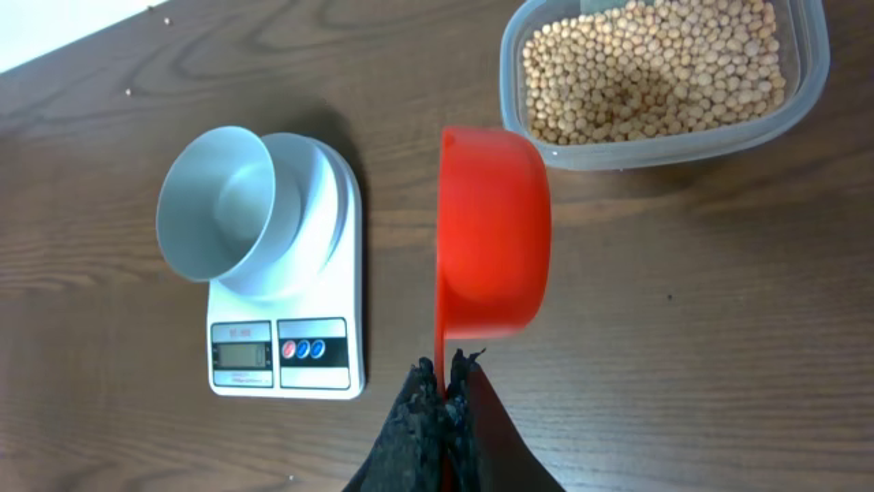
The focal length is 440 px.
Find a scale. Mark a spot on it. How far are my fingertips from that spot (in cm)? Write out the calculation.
Where the fingertips would meet: at (431, 406), depth ≈ 9.5 cm
Scale: at (277, 243), depth ≈ 32.8 cm
Forward = object depth - fingertip depth = 32.8 - 9.5 = 23.3 cm
Right of the fingertips ≈ -11.4 cm
Down from the fingertips ≈ -3.5 cm
Distance = √(forward² + right² + down²) = √(23.3² + (-11.4)² + (-3.5)²) = 26.2 cm
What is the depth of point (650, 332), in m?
0.28
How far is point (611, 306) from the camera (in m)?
0.29
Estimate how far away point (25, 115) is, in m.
0.62
